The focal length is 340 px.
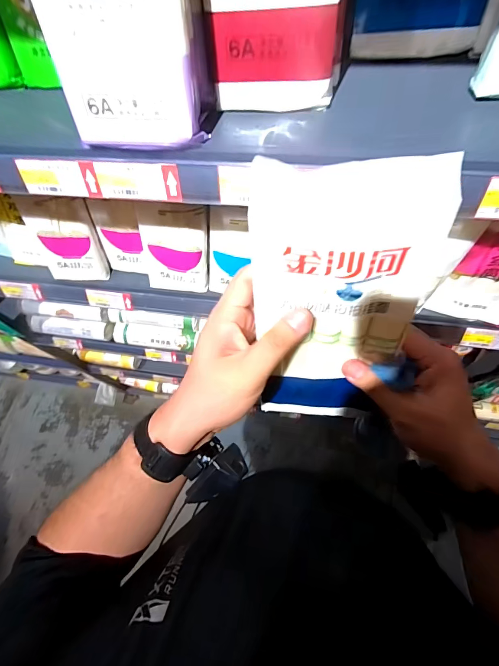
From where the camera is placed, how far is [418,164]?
201mm

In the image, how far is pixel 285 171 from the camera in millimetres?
203

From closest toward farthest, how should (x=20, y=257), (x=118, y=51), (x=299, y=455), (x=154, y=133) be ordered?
(x=118, y=51)
(x=154, y=133)
(x=20, y=257)
(x=299, y=455)

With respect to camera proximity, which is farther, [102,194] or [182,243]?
[182,243]

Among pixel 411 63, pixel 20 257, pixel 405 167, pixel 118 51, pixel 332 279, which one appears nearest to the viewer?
pixel 405 167

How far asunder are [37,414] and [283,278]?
2.002 m

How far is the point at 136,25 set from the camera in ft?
0.886

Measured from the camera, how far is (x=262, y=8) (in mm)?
301

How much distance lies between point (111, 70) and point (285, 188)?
0.220m

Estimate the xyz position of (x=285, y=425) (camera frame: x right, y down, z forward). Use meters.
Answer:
(0.173, 0.442, 1.628)

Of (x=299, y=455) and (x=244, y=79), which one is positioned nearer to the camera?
(x=244, y=79)

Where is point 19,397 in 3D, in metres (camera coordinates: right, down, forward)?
(-1.287, 0.362, 1.903)

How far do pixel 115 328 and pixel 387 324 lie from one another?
32.16 inches

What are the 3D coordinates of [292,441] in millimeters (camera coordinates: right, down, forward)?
(203, 513, 1616)

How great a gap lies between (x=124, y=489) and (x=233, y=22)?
1.432 ft

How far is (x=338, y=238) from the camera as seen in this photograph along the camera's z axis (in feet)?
0.722

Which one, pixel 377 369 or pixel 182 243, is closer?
pixel 377 369

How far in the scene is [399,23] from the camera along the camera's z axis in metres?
0.363

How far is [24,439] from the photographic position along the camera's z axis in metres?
1.777

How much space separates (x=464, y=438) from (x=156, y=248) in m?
0.500

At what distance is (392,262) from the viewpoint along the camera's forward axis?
0.756 feet

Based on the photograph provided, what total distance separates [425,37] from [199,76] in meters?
0.247

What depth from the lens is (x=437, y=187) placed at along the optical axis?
203 millimetres
